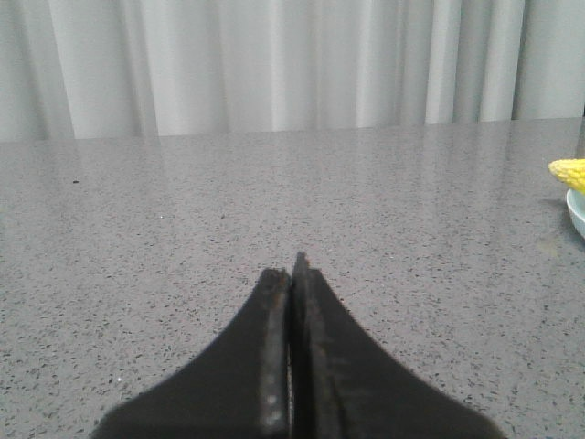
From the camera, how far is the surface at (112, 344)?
Close to 9.7 in.

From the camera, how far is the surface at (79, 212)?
Close to 16.8 in.

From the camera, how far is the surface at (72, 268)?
Close to 12.9 in.

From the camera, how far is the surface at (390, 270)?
Close to 12.0 in.

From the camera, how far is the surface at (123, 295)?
Close to 11.5 in.

